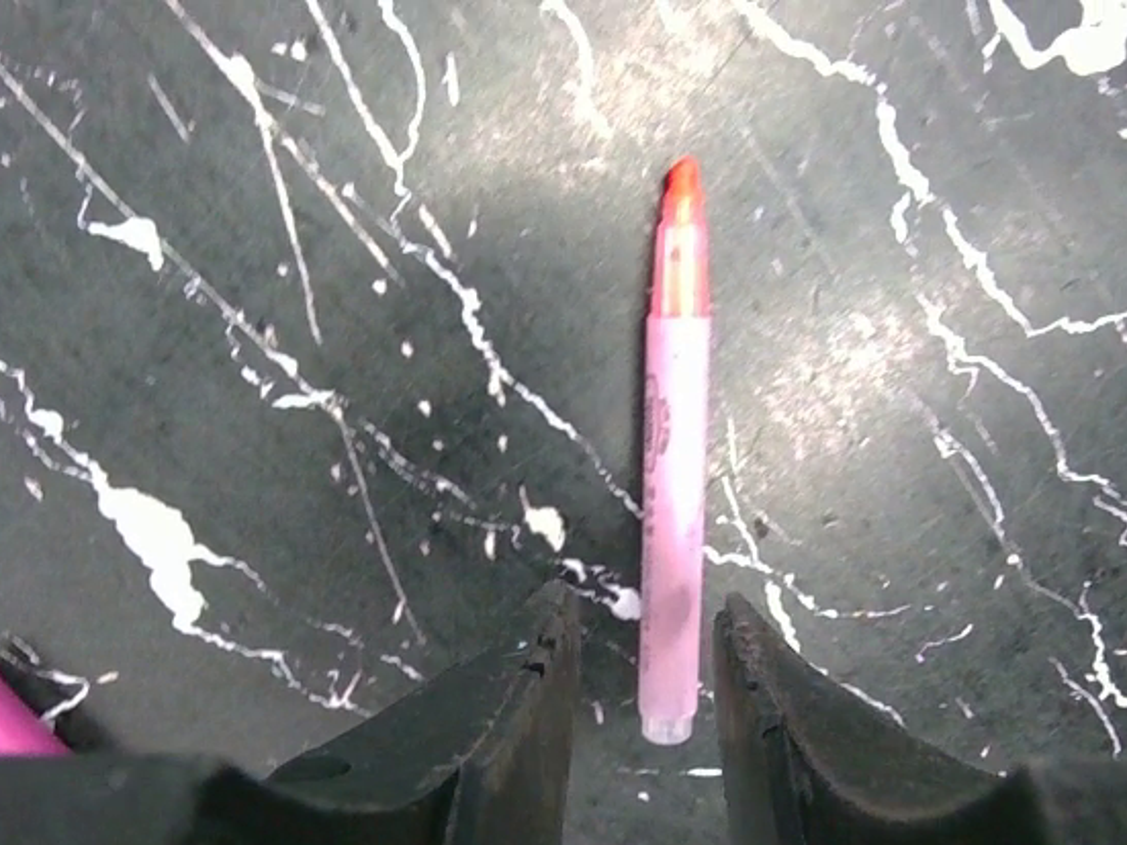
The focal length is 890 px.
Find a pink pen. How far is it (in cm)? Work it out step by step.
Location: (675, 367)
Edges: (667, 743), (683, 159)
Span in pixels = √((683 − 667)² + (743 − 159)²) = 584 px
Physical span ≈ 10.6 cm
Distance = focal length × physical span ÷ span in pixels = 890 × 10.6 ÷ 584 = 16.2 cm
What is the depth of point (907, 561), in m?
0.178
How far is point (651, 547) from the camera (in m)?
0.162
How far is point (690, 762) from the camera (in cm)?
18.4
